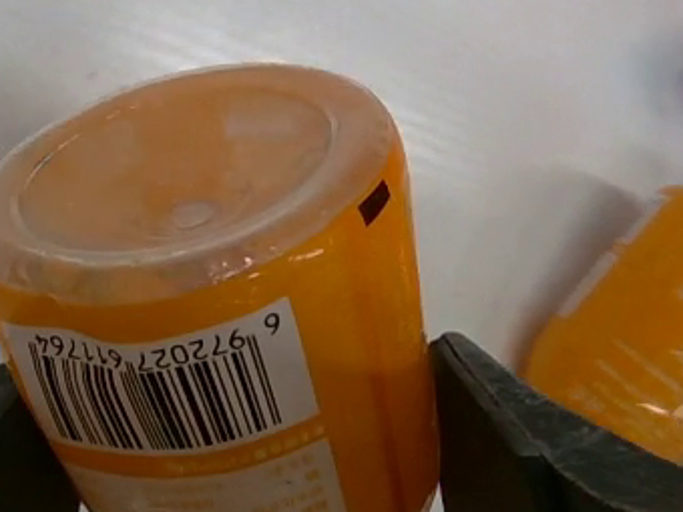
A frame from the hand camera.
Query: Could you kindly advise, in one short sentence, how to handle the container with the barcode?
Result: Please grip it gently but firmly around its sides so that it doesn't slip or get crushed.
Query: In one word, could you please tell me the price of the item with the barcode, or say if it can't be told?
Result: Unknown
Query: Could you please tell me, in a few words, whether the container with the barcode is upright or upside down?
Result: It is upside down.
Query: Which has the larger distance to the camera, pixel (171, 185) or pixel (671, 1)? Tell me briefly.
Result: The more distant is pixel (671, 1).
